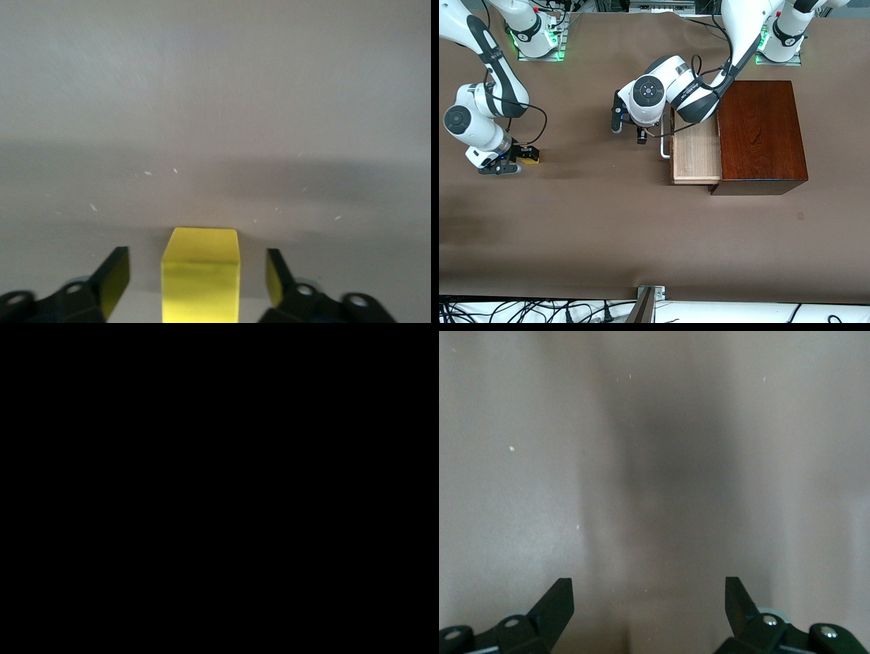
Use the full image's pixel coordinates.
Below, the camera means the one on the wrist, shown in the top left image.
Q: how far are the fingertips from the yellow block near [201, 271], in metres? Approximately 0.010 metres.
